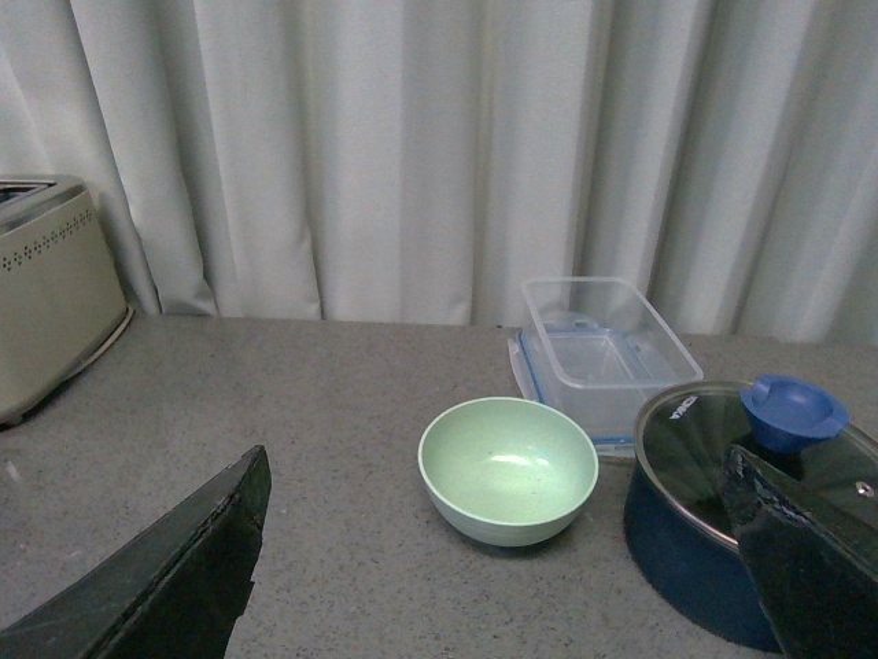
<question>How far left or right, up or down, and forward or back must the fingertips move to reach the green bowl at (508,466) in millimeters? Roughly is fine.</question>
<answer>50mm right, 264mm down and 278mm forward in the gripper frame.</answer>
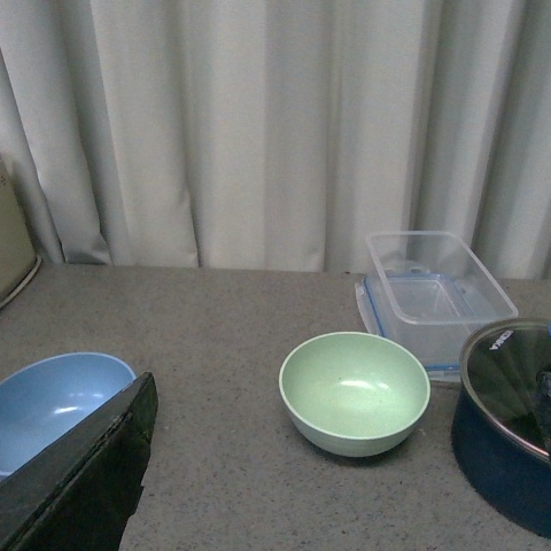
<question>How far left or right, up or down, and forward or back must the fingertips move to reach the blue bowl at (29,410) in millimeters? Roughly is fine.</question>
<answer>266mm left, 253mm down and 236mm forward in the gripper frame.</answer>
